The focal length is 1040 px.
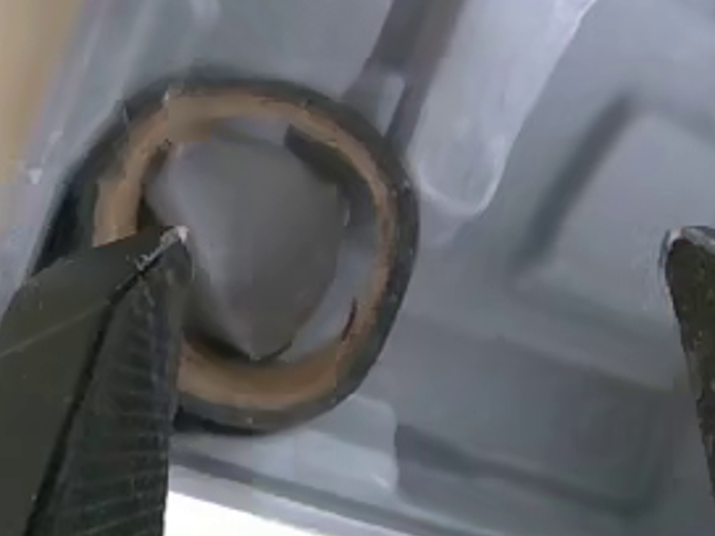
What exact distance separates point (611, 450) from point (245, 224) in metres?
0.07

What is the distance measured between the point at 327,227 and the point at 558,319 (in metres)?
0.04

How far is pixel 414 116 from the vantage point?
13.4 cm

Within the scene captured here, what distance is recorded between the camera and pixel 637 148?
0.500 feet

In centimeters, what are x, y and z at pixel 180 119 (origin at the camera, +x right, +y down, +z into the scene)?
(-2.2, -1.8, 12.5)

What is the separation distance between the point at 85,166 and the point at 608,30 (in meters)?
0.08

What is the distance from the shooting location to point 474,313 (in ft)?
0.48

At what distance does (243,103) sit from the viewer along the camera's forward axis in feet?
0.42

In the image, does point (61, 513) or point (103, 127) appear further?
point (103, 127)

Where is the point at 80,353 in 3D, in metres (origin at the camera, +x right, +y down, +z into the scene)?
(-0.020, 0.006, 0.073)

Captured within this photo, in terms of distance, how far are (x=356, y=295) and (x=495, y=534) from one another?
0.125 ft

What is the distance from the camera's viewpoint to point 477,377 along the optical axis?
0.15 metres

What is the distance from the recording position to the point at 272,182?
0.13 metres

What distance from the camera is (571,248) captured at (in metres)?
0.15

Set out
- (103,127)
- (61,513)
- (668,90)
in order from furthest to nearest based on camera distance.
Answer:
(668,90) → (103,127) → (61,513)

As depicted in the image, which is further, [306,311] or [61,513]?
[306,311]

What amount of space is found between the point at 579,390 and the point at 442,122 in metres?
0.05

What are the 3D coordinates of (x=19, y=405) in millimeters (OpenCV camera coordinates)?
(-23, 9, 69)

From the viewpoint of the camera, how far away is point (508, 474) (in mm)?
152

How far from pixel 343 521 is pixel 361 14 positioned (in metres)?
0.07

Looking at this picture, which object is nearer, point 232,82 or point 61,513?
point 61,513

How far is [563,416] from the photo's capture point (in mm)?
155

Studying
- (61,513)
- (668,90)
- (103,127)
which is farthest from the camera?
(668,90)
